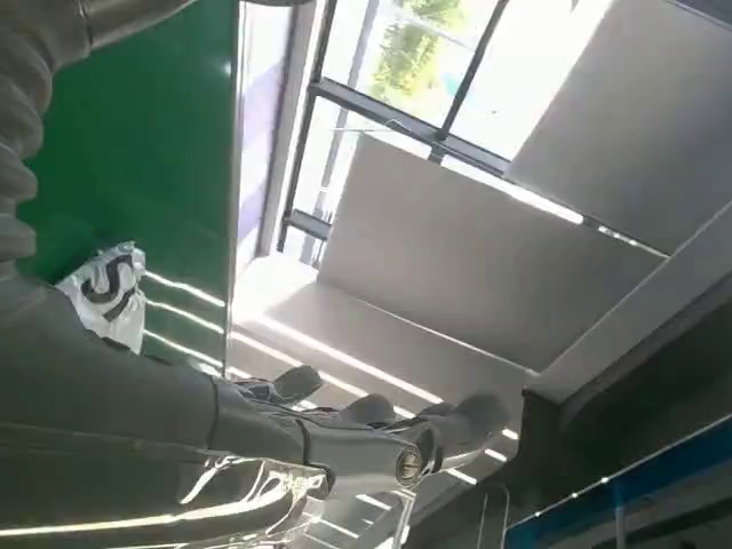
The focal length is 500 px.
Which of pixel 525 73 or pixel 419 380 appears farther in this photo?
pixel 419 380

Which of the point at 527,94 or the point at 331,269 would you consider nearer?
the point at 527,94

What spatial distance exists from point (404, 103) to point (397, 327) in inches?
79.97

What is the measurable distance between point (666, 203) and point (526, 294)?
123.9cm

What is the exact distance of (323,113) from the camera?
12.440 ft

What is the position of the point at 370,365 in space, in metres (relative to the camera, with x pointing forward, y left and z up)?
(4.282, -0.037, -0.787)

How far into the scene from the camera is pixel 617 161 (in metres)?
3.001

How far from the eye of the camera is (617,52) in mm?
2619

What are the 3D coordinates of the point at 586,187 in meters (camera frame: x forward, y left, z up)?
(3.184, -1.433, 0.570)

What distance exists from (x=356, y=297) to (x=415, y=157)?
1664 millimetres

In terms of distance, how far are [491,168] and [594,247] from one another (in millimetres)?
918

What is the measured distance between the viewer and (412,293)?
439.7 cm

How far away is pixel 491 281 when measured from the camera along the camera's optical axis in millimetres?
3995

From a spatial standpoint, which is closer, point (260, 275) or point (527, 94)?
point (527, 94)

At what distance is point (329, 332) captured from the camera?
14.453 feet

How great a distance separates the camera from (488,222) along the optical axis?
11.922 feet

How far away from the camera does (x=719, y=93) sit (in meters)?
2.553

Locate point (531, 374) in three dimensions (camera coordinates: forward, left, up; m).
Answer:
(4.525, -1.528, -0.925)

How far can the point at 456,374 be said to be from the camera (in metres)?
4.402

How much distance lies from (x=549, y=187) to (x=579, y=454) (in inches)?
91.85

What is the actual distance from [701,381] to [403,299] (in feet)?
7.649
